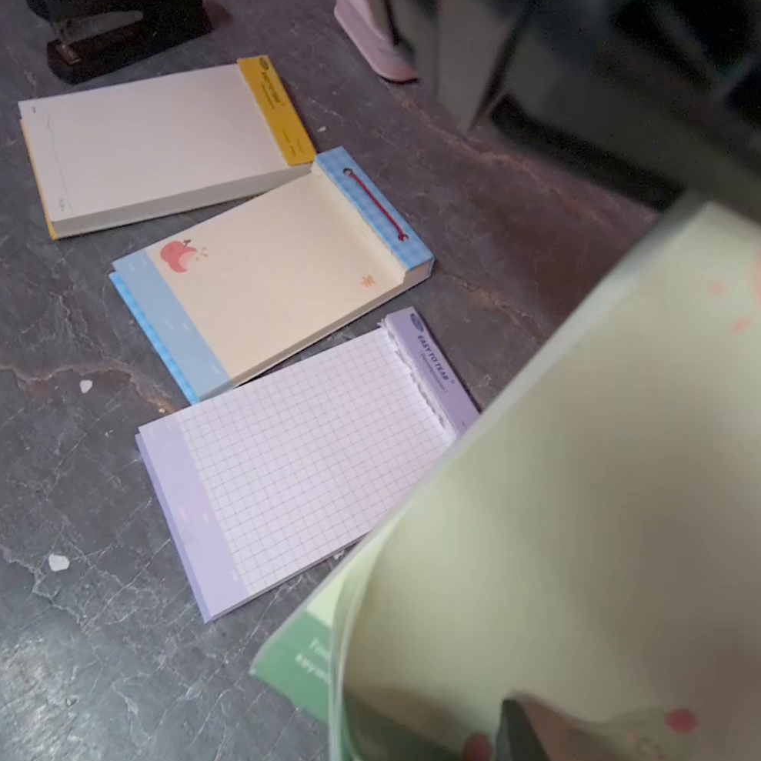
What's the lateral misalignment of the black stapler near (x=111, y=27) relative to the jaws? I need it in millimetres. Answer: Left 206 mm.
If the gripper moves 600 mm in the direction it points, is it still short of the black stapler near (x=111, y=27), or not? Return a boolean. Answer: False
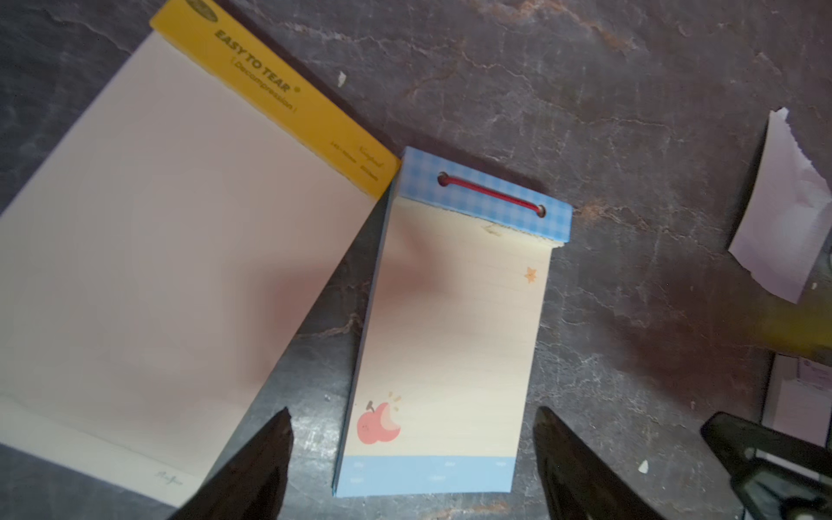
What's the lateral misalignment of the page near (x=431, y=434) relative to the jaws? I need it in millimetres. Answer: Right 9 mm.
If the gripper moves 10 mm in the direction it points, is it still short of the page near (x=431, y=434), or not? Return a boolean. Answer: True
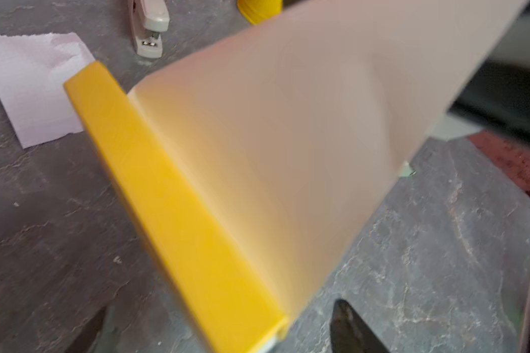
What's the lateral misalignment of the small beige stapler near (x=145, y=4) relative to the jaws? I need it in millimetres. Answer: Left 84 mm.
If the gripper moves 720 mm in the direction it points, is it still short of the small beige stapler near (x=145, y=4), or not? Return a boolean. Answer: False
